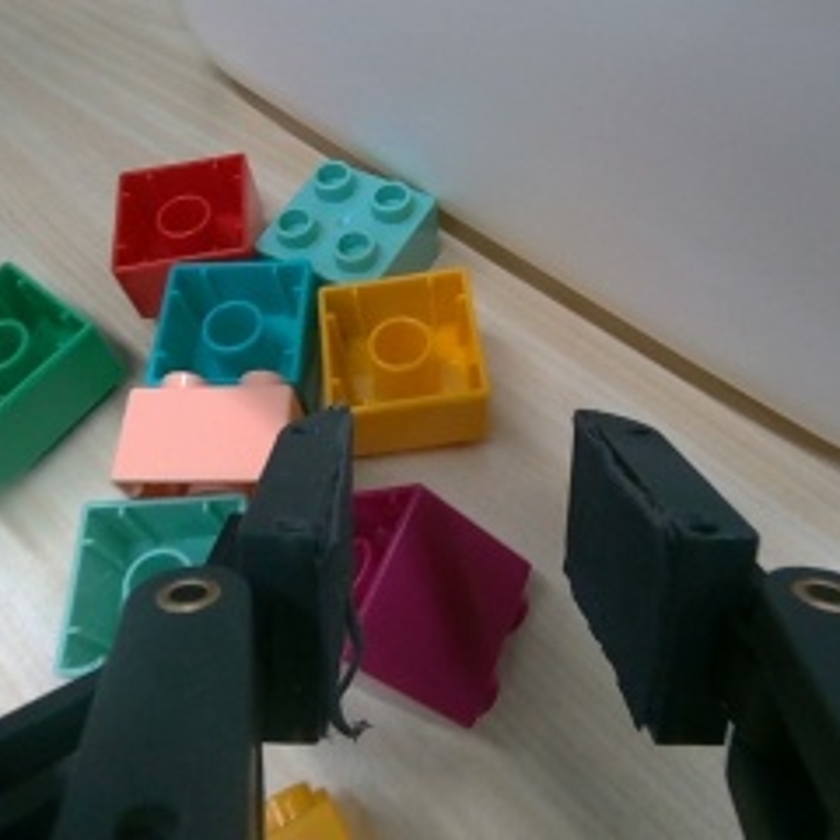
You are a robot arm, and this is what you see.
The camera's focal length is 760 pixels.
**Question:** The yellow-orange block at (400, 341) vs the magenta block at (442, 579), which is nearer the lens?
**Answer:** the magenta block

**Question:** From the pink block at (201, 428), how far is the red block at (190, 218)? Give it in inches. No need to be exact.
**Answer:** 3 inches

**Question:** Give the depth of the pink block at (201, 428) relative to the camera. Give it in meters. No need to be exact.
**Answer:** 0.14 meters

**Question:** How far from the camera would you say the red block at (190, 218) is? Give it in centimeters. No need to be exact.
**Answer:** 18 centimeters

